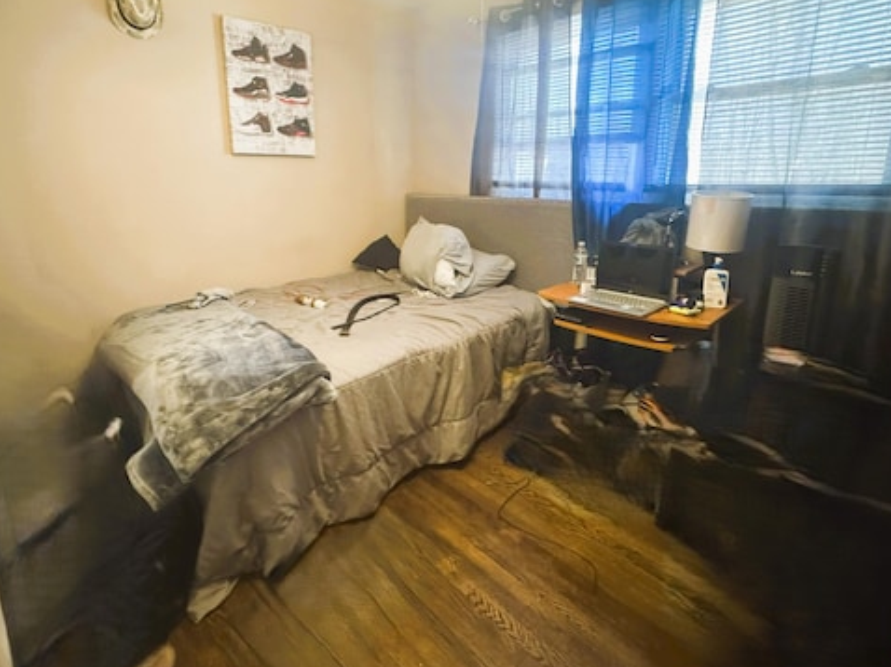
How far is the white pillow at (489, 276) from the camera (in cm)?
277.0
